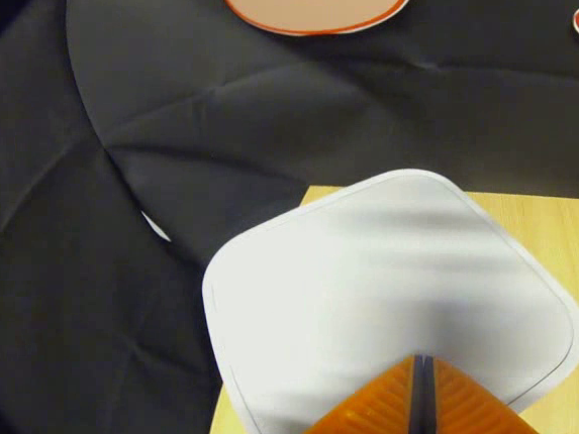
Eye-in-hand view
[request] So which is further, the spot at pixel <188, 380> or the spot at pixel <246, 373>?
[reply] spot at pixel <188, 380>
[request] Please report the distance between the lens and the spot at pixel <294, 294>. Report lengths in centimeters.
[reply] 20.6
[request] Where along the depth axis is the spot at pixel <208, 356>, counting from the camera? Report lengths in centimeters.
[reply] 71.9
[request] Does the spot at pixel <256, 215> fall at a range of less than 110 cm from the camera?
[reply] yes
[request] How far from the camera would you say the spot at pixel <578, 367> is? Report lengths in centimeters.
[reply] 27.1
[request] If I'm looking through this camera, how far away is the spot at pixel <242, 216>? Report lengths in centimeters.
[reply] 75.2
